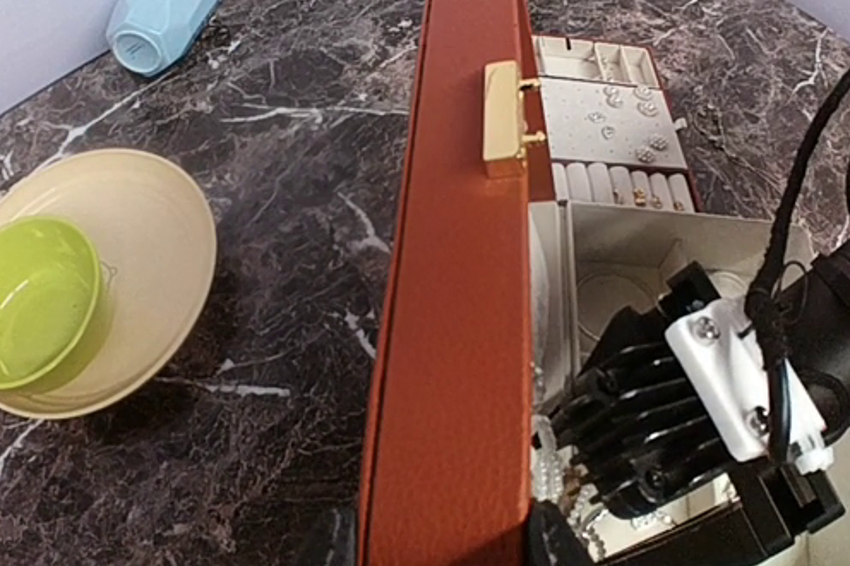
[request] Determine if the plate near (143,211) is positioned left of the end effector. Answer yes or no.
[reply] yes
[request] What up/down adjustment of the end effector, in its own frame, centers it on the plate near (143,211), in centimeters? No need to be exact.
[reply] down: 6
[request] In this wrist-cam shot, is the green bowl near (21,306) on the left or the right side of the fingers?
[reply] left
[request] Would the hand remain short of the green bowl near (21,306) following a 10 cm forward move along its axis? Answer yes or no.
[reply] yes
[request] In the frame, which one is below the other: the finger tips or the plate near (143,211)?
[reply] the finger tips
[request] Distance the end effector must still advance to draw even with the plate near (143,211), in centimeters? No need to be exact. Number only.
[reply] 28
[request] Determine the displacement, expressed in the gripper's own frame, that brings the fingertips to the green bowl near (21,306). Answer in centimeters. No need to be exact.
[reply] left: 26 / down: 9 / forward: 20
